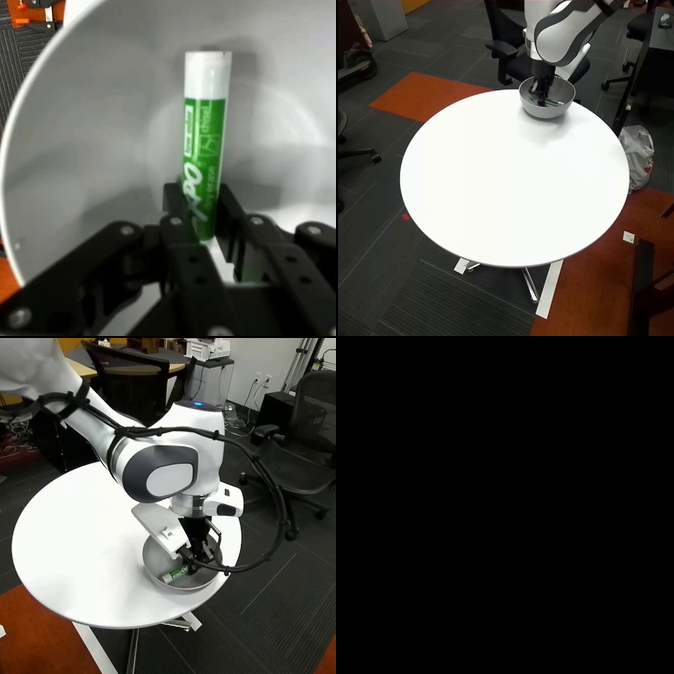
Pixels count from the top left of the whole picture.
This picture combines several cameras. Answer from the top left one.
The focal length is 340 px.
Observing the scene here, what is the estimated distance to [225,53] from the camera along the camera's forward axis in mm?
134

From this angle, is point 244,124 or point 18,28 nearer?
point 244,124

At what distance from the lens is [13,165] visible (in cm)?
10.5

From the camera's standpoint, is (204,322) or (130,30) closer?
(204,322)

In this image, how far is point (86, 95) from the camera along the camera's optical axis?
4.75 inches

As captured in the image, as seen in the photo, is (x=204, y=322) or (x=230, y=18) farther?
(x=230, y=18)

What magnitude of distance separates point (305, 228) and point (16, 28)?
36.05 inches

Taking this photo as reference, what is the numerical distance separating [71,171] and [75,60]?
0.164 feet

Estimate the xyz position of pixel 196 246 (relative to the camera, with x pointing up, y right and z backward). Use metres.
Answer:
(-0.024, 0.008, -0.106)

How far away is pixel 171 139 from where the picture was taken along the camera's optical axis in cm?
16.8

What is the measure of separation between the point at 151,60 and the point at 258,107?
0.058 metres

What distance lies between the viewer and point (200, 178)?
148 mm

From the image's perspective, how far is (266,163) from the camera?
0.174 meters

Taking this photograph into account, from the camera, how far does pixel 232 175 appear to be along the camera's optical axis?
0.177 m

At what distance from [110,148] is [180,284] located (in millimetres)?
80

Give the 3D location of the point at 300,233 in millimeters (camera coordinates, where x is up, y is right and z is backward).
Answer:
(-23, 45, -124)

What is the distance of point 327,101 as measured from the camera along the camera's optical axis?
6.23 inches
